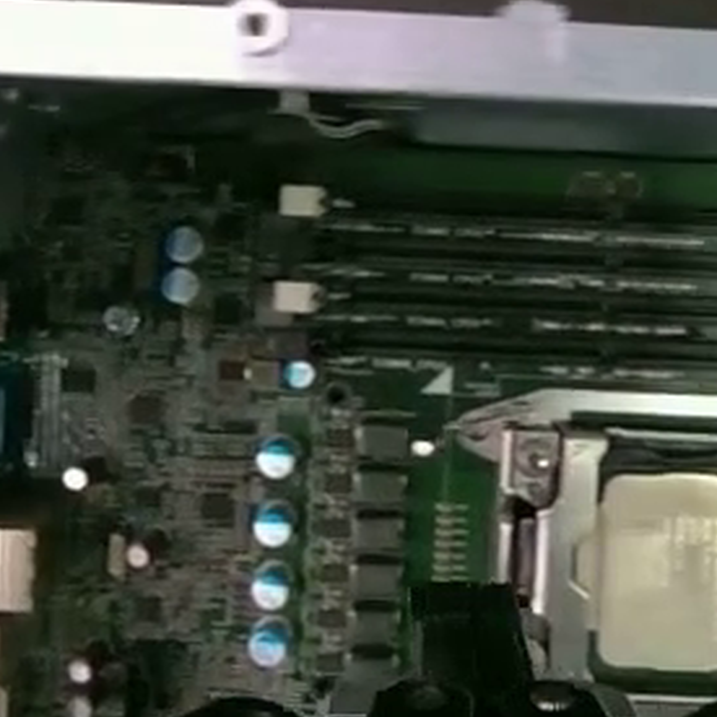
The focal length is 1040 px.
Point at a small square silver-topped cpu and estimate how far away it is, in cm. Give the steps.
Position in the image: (687, 544)
Endpoints: (685, 474), (685, 671)
Size in pixels = 671 - 474 = 197 px
True size: about 4.4 cm
Depth = focal length * true size / size in pixels = 1040 * 4.4 / 197 = 23.2 cm
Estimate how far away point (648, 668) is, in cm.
22.7
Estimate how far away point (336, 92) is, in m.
0.087
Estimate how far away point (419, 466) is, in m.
0.233
